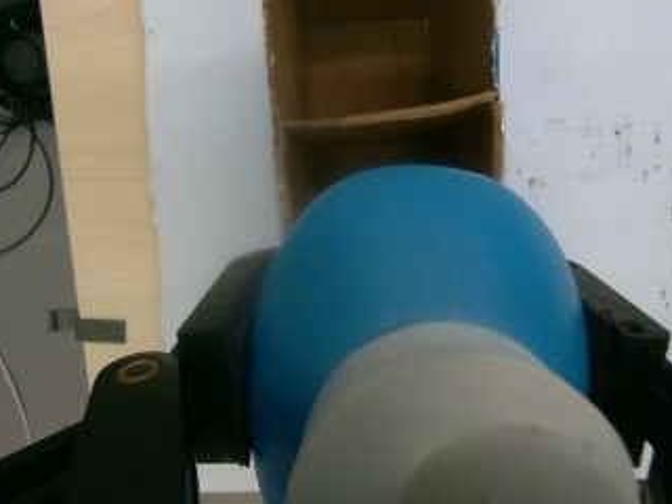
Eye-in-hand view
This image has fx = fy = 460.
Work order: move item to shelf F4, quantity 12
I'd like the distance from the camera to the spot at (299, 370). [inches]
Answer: 3
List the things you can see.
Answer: Blue and whitish object, black gripper, cardboard box, white sheet, wooden edge, dark cables
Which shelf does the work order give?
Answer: Shelf F4
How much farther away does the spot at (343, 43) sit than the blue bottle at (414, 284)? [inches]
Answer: 11
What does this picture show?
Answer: A black gripper is holding a rounded blue object with a whitish top, with an open cardboard box behind it on a white-covered table.
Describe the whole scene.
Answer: A rounded blue object with a whitish top fills the lower middle of the view, held between two black gripper fingers. Beyond it is an open cardboard box with a divider, resting on a white surface. On the left there is a pale wooden edge, with dark cables on the grey floor past it.
